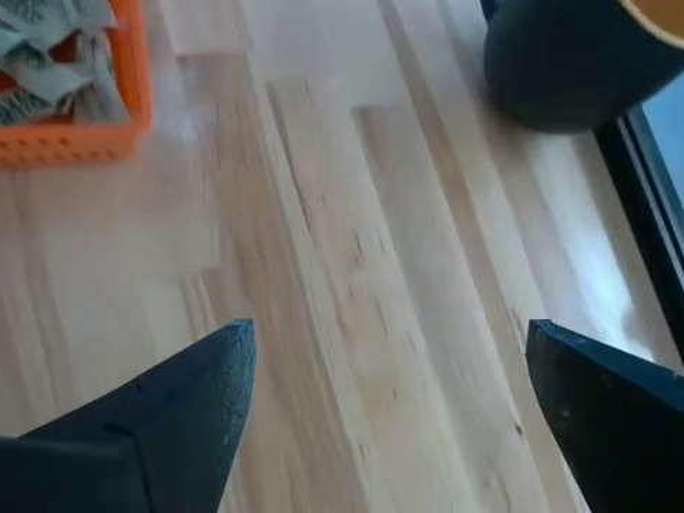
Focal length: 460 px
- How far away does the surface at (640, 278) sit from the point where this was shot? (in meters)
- Roughly 0.315 meters.
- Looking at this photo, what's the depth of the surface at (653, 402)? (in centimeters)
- Roughly 6.6 centimeters from the viewpoint.
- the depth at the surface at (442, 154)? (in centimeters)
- Close to 28.7 centimeters.
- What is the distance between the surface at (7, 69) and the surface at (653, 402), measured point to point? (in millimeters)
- Just about 256 millimeters.
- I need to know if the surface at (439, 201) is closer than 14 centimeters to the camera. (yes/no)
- No.
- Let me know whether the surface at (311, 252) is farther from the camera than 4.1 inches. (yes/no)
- Yes.
